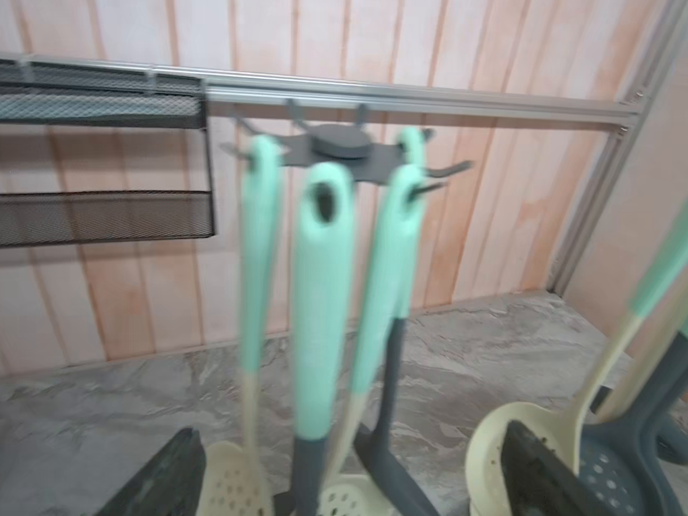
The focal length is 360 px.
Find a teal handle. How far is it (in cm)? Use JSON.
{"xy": [324, 233], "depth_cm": 11.7}
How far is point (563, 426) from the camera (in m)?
0.302
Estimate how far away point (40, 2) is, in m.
0.355
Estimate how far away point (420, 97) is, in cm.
50.6
